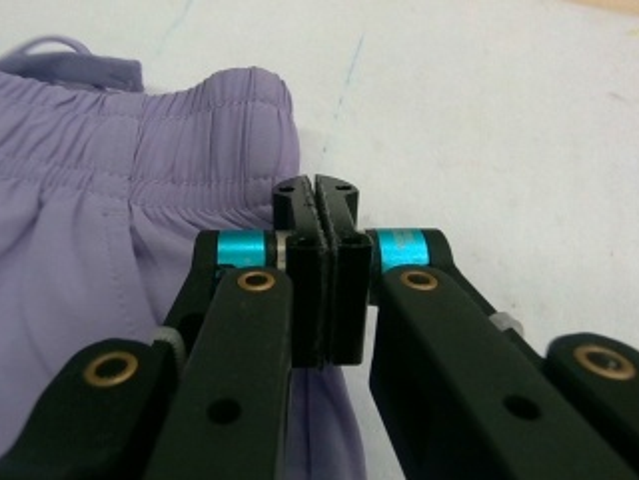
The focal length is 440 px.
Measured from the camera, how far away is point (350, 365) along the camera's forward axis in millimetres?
94

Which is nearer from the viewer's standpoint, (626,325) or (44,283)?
(44,283)

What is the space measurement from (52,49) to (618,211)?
202mm

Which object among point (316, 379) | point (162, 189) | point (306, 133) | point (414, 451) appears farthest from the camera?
point (306, 133)

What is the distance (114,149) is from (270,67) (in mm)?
65

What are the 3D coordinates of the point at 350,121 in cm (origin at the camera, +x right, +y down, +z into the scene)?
(1.0, -4.0, 14.9)

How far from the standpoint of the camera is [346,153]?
14.3 centimetres

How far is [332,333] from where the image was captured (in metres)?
0.091

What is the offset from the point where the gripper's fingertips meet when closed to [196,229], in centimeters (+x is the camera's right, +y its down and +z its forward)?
(-3.1, -0.9, 0.2)

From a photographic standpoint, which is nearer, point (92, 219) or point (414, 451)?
point (414, 451)

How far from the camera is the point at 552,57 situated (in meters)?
0.172

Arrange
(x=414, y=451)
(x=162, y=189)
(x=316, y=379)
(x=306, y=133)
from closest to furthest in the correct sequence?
(x=414, y=451) < (x=316, y=379) < (x=162, y=189) < (x=306, y=133)

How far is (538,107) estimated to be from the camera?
0.160m

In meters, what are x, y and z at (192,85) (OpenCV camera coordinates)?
(-0.045, -0.055, 0.150)

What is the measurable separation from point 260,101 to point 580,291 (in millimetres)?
106

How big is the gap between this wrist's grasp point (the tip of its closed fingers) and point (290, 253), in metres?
0.029

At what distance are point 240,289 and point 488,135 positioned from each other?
11.5 cm

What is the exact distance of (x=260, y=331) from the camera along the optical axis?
0.062 meters

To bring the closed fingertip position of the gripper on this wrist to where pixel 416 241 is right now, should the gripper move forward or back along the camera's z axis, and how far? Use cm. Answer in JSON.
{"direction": "back", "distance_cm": 2.3}

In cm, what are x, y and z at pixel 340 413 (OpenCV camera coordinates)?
(0.4, 3.7, 9.5)

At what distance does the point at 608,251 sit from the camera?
0.136 meters

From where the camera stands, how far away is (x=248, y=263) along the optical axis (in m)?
0.085

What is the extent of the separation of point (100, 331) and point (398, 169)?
0.325 ft

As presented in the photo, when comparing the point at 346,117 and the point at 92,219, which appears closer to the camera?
the point at 92,219

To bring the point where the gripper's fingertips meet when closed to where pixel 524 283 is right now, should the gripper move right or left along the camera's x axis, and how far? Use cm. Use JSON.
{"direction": "right", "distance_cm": 6.0}

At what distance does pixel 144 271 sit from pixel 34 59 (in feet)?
0.298

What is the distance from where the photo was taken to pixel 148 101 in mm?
135
